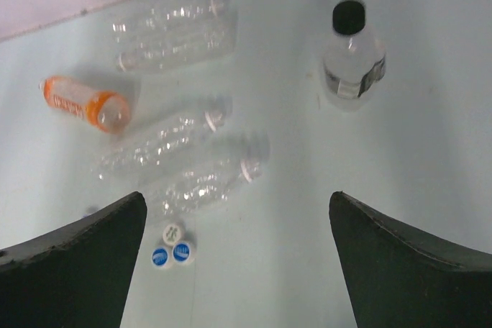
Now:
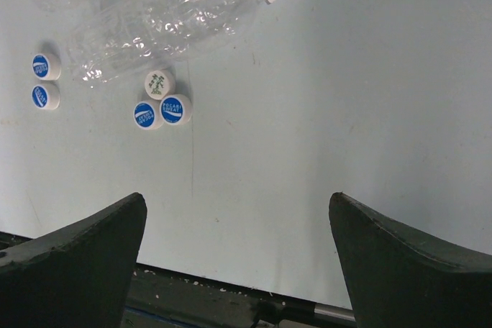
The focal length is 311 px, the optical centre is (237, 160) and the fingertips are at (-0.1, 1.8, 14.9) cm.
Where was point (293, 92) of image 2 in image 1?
[267, 238]
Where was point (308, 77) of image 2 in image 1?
[275, 228]
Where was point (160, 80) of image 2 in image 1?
[175, 231]
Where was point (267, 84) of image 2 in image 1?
[249, 233]
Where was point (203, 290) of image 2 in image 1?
out of view
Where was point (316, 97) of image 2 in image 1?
[281, 242]
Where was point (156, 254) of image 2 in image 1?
out of view
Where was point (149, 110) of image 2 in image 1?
[164, 253]
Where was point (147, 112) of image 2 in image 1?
[162, 254]
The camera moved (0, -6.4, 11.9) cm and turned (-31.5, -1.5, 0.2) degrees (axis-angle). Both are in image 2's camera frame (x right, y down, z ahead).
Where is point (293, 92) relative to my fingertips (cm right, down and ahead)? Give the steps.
Match in image 1: (267, 238)
Lens distortion: small
With the camera's turn undone = (267, 238) rotated by (31.5, 1.5, -0.2) degrees = (276, 62)
Parallax in y = 62 - 92 = -30 px
Pixels from centre = 62 - 160 = -98 px
Depth = (focal length * move down - pixels from centre * move ahead) / parallax = (311 * (-6.4) - (-98) * 11.9) / (-30) = (-1990.4 - (-1166.2)) / (-30) = -824.2 / (-30) = 27.5 cm
Right of the camera = (x - centre x) * depth / focal length = (293 - 237) * 27.5 / 311 = 5.0 cm
Down from the camera = (y - centre y) * depth / focal length = (92 - 160) * 27.5 / 311 = -6.0 cm
From the fingertips = (right, down, depth) - fingertips = (5.0, -6.0, 27.5) - (-0.1, 1.8, 14.9) = (5.1, -7.8, 12.6) cm
Between the fingers? no
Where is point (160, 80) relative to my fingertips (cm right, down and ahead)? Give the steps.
Match in image 1: (175, 231)
Lens distortion: small
With the camera's turn undone = (175, 231) rotated by (31.5, 1.5, -0.2) degrees = (182, 55)
Parallax in y = 55 - 80 = -25 px
Pixels from centre = 55 - 160 = -105 px
Depth = (focal length * move down - pixels from centre * move ahead) / parallax = (311 * (-6.4) - (-105) * 11.9) / (-25) = (-1990.4 - (-1249.5)) / (-25) = -740.9 / (-25) = 29.6 cm
Right of the camera = (x - centre x) * depth / focal length = (160 - 237) * 29.6 / 311 = -7.3 cm
Down from the camera = (y - centre y) * depth / focal length = (80 - 160) * 29.6 / 311 = -7.6 cm
From the fingertips = (right, down, depth) - fingertips = (-7.3, -7.6, 29.6) - (-0.1, 1.8, 14.9) = (-7.2, -9.4, 14.7) cm
Between the fingers? no
